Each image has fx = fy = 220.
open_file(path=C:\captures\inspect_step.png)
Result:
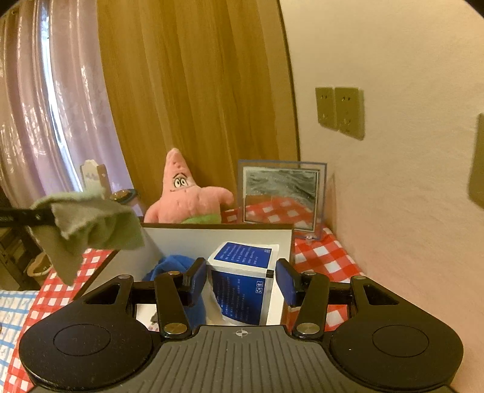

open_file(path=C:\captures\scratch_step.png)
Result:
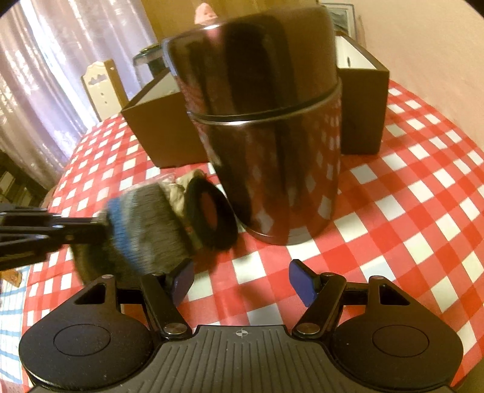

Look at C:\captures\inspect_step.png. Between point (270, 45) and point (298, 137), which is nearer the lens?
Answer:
Point (270, 45).
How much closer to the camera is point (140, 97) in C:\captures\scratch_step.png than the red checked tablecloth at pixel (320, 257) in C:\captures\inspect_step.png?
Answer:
0.160 metres.
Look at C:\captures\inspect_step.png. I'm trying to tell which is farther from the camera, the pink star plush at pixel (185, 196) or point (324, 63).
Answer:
The pink star plush at pixel (185, 196).
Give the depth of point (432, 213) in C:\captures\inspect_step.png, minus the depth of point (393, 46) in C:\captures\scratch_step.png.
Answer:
-0.102 metres.
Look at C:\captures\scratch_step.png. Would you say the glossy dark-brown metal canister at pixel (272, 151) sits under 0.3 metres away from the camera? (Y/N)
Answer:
Y.
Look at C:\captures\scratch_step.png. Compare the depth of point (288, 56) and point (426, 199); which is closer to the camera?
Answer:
Point (288, 56).
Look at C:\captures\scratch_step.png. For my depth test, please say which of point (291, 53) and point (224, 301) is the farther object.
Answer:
Point (224, 301).
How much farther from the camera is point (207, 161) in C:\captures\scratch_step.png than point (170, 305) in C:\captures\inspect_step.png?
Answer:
0.260 metres.
